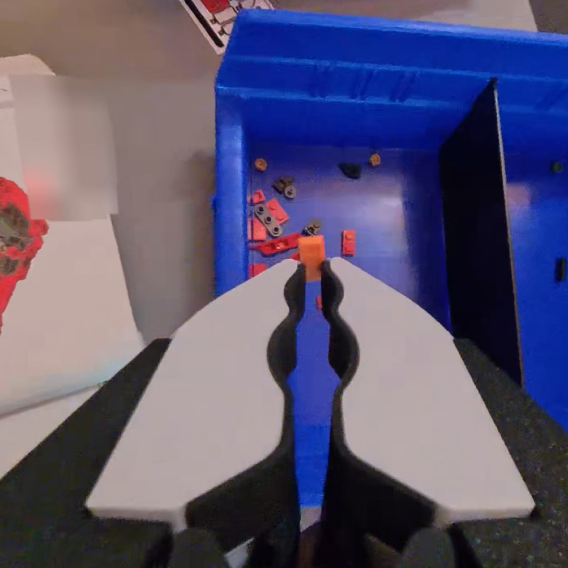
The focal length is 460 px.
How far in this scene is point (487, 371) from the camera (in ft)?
0.272

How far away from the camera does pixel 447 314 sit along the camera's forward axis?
0.973ft

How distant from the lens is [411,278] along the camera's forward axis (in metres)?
0.299

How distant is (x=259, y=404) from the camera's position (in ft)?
0.261

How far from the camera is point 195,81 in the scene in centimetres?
31.0

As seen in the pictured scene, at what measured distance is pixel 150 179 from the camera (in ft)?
0.977

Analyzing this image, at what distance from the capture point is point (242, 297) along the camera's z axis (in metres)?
0.108

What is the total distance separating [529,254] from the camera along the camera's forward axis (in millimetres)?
308

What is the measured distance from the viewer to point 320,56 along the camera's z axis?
230 mm
